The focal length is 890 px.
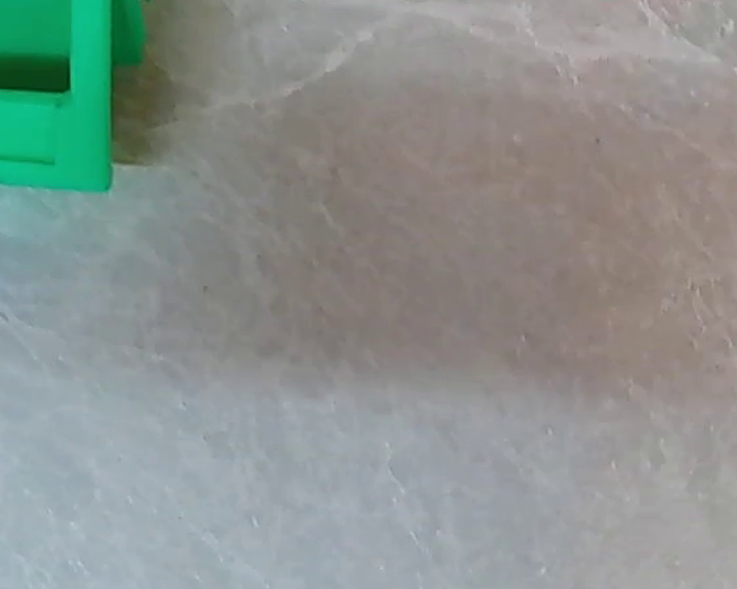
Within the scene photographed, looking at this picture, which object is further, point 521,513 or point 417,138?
point 417,138

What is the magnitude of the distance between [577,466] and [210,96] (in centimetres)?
16.4

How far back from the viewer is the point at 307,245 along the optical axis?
0.881ft

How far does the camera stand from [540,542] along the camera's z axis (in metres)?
0.256

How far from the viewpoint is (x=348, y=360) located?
0.262 m

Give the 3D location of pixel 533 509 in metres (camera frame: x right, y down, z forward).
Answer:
(0.051, 0.065, 0.258)

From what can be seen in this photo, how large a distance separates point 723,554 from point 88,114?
0.772ft

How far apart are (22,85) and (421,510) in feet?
0.605

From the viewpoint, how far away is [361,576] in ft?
0.813

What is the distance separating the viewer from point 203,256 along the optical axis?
0.868 ft

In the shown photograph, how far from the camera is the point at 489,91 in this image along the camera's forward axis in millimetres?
288

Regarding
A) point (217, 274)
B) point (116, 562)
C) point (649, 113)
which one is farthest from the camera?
point (649, 113)

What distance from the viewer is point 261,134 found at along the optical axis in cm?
27.6

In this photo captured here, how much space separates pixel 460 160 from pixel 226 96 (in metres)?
0.078

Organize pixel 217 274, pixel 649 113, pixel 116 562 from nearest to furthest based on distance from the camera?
pixel 116 562 → pixel 217 274 → pixel 649 113

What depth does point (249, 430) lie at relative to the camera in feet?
0.834

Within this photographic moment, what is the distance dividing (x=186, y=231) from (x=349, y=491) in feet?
0.302

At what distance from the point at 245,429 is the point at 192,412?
0.054ft

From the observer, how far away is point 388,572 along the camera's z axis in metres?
0.249

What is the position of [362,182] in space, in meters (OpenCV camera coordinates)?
(-0.001, -0.034, 0.275)

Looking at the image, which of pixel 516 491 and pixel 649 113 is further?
pixel 649 113

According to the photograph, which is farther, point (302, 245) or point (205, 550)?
point (302, 245)

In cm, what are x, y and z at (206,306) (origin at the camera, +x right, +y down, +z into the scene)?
(-4.8, 0.4, 26.1)
